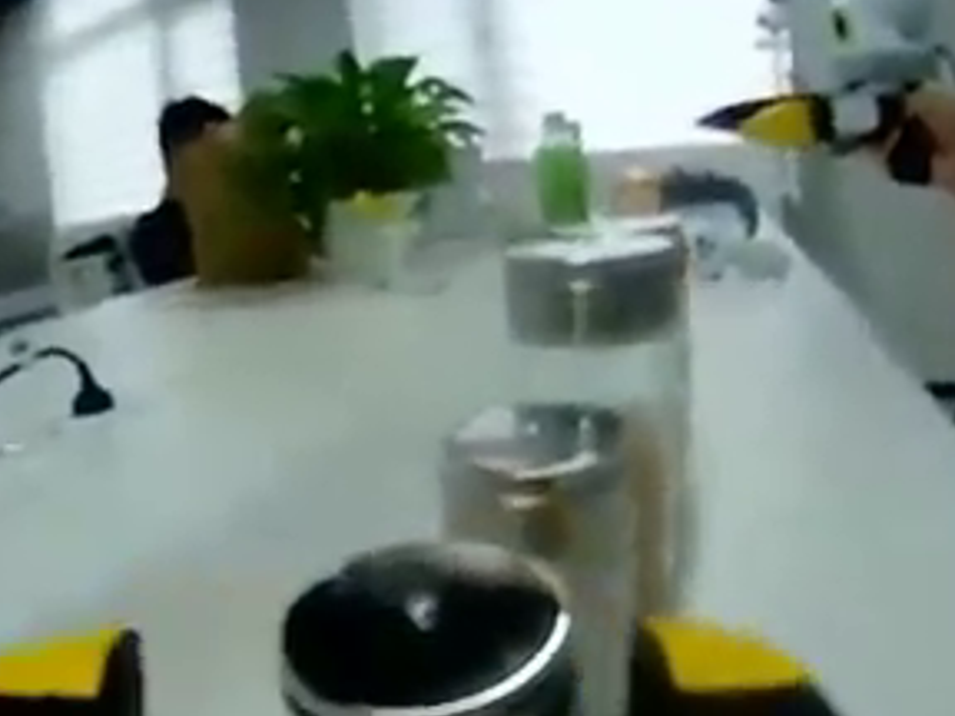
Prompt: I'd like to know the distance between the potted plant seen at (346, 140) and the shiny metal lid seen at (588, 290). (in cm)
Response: That's roughly 86.0 centimetres.

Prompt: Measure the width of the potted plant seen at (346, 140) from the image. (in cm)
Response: Approximately 29.8 centimetres.

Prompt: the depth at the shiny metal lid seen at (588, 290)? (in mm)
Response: Estimated at 192 millimetres.

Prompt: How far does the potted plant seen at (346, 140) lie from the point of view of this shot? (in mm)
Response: 1001 millimetres, roughly.

